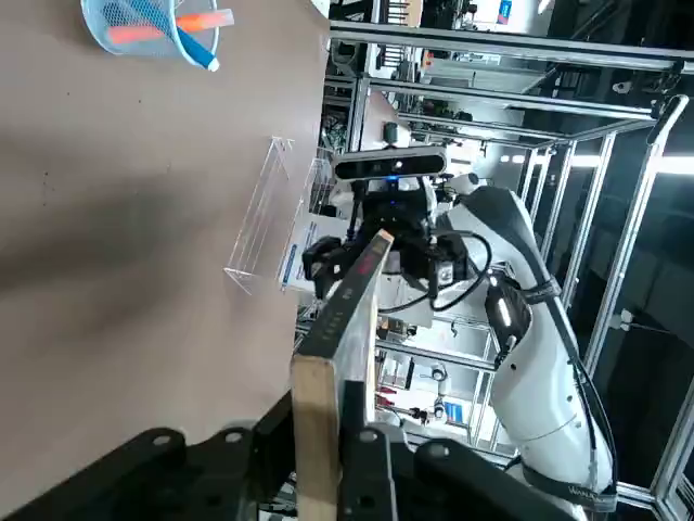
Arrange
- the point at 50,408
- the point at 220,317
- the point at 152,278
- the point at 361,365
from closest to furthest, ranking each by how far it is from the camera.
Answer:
the point at 361,365, the point at 50,408, the point at 152,278, the point at 220,317

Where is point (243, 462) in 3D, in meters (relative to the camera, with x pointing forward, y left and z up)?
(0.092, 0.023, -0.043)

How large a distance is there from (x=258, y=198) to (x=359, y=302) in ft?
2.554

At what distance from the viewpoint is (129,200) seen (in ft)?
1.692

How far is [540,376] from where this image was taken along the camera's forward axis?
56.3cm

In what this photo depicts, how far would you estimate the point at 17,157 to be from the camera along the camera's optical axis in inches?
14.51

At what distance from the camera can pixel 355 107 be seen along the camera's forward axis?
1.753m

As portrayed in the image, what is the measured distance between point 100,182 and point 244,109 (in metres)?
0.361

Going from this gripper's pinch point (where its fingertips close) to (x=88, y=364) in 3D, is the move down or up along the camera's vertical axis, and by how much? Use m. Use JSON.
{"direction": "down", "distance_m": 0.065}

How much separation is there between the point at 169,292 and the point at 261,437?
58.4 centimetres

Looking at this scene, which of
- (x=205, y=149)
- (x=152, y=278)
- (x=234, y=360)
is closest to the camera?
(x=152, y=278)

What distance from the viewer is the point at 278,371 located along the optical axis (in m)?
1.259

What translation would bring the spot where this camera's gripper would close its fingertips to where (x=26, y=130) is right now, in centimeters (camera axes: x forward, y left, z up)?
(21.6, 27.9, 17.2)

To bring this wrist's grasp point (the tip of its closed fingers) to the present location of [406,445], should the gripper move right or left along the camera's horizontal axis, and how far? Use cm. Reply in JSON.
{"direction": "right", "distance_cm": 2.3}

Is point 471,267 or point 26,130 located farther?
point 471,267

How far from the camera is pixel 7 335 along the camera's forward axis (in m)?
0.390

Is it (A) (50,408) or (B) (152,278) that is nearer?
(A) (50,408)

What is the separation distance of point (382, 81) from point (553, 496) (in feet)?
5.386

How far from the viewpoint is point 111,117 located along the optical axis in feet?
1.515

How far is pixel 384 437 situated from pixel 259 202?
0.835 meters

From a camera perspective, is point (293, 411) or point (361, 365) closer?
point (293, 411)

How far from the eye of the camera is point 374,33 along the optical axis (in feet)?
3.535

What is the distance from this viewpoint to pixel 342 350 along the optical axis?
0.125 m

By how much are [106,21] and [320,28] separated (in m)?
0.759

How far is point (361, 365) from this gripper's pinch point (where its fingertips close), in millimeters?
29

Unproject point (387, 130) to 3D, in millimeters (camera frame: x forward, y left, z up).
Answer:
(2380, -219, 768)

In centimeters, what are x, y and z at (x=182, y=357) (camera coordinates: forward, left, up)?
(70.8, 28.1, -15.4)
